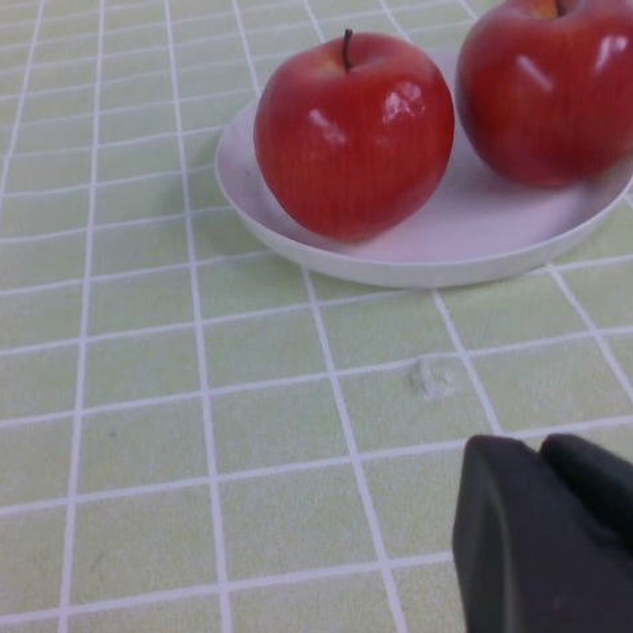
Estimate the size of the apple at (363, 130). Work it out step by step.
Actual size ≈ 7.9 cm
Endpoints: (265, 180), (448, 88)
Size in pixels = √((448 - 265)² + (180 - 88)²) = 205 px
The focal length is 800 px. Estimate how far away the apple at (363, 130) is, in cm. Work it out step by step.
Depth = focal length · actual size / size in pixels = 800 · 7.9 / 205 = 30.8 cm
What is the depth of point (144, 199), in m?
0.401
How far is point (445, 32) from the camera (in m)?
0.495
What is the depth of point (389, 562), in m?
0.241
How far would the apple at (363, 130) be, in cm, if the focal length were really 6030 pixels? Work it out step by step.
Depth = focal length · actual size / size in pixels = 6030 · 7.9 / 205 = 232.4 cm
